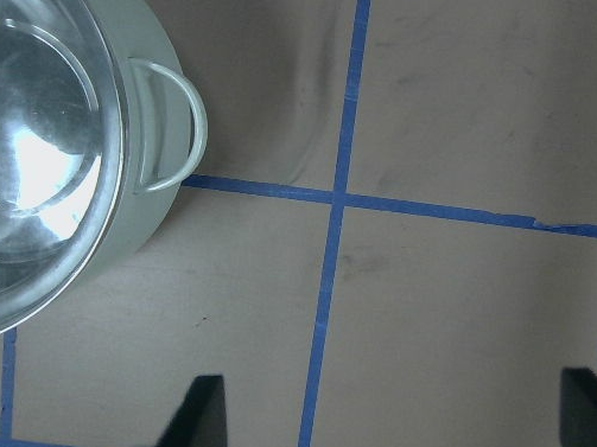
<question>Are my finger tips less than 50 cm off from the lid at (42, 103)? Write 1 for yes and 0 for no.</question>
<answer>1</answer>
